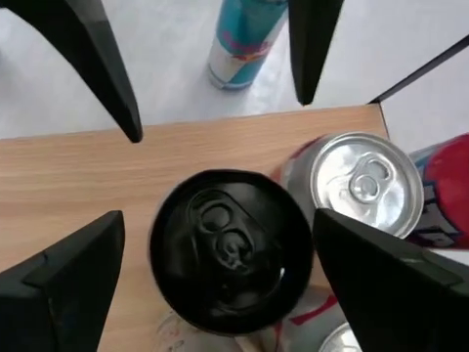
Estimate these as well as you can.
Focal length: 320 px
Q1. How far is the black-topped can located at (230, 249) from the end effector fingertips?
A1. Close to 0.3 inches.

